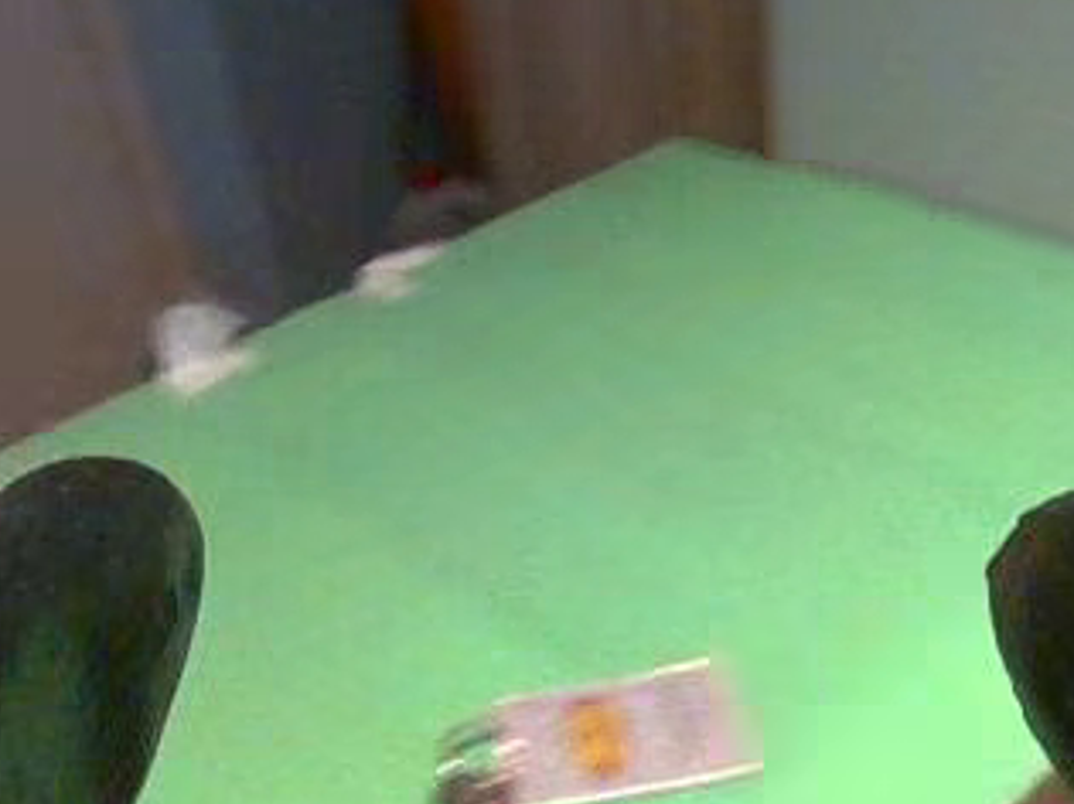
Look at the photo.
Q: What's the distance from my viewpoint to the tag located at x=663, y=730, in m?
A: About 0.472 m from the camera.
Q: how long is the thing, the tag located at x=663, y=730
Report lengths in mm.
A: It's 85 mm long.
